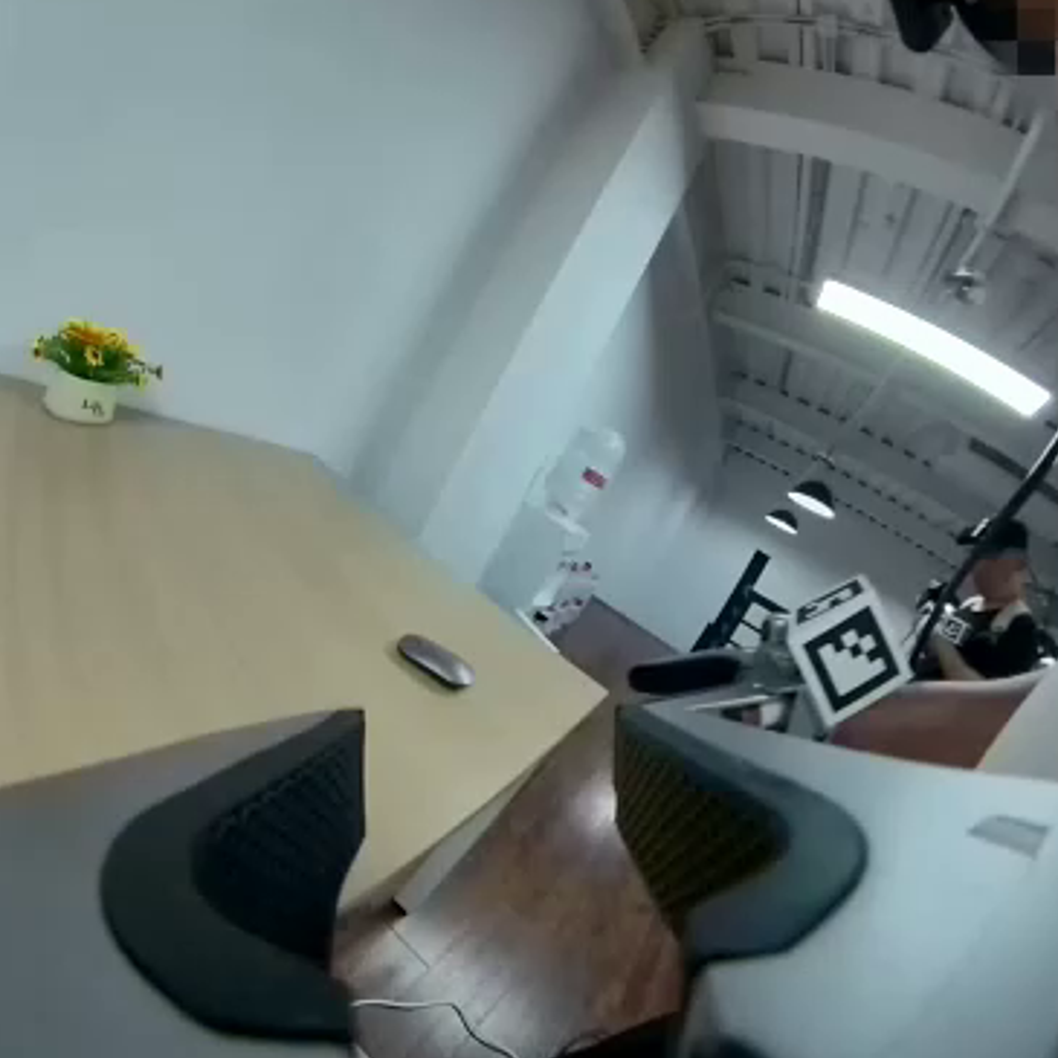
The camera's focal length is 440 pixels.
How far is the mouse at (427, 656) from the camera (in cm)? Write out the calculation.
Real span ≈ 11.1 cm
Endpoints: (398, 638), (471, 684)
Span in pixels = √((471 - 398)² + (684 - 638)²) = 86 px
Distance from the camera = focal length × real span / span in pixels = 440 × 11.1 / 86 = 56.8 cm
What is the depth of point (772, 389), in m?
3.61
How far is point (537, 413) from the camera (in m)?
1.59
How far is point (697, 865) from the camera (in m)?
0.06
